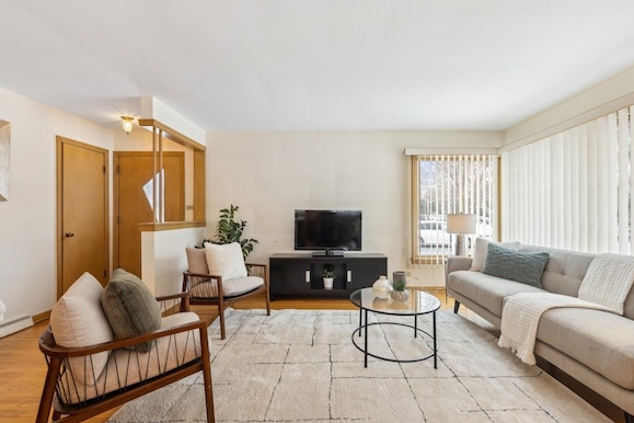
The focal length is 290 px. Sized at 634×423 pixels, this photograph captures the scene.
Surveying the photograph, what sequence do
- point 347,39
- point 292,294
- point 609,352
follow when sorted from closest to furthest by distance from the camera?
point 609,352, point 347,39, point 292,294

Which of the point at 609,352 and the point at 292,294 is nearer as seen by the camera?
the point at 609,352

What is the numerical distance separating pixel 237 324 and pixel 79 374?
1748 mm

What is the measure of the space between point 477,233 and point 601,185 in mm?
1724

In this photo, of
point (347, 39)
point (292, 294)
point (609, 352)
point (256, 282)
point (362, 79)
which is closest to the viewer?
point (609, 352)

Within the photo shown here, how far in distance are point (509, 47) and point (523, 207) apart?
2.43 meters

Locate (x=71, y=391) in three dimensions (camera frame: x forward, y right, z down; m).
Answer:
(1.34, -1.10, 0.81)

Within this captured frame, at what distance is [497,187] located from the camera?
4260mm

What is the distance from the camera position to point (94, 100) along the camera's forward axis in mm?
3309

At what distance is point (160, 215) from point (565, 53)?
4.37 m

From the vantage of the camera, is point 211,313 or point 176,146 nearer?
point 211,313

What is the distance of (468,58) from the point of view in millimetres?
2298

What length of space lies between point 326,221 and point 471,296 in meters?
2.09

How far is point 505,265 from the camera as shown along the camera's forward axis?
2913 mm

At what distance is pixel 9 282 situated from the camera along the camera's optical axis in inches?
120

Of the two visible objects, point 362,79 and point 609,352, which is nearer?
point 609,352

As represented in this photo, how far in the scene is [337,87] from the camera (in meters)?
2.89

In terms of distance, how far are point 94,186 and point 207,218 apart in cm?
151

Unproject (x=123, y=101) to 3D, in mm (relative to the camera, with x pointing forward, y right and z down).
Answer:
(3340, -2133, -1212)

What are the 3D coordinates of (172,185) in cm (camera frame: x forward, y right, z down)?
(457, -221, -39)

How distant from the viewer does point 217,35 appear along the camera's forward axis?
2.09m

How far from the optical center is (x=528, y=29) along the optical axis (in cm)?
191

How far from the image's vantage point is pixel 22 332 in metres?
3.01
